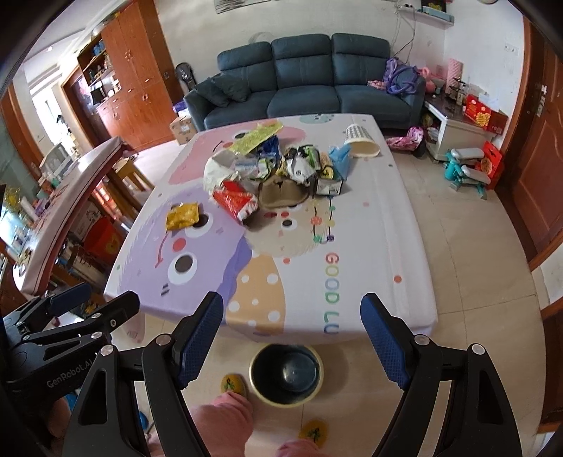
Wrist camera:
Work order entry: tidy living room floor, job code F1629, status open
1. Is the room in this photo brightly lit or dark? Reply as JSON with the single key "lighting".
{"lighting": "bright"}
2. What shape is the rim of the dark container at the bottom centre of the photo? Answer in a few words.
Round, like a circle
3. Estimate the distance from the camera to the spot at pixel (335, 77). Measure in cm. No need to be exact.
174
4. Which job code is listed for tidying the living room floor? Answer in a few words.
Job code F1629
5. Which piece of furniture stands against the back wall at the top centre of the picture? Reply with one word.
Sofa
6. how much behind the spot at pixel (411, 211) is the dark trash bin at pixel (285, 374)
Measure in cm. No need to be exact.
40
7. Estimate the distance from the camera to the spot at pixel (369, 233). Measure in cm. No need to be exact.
36
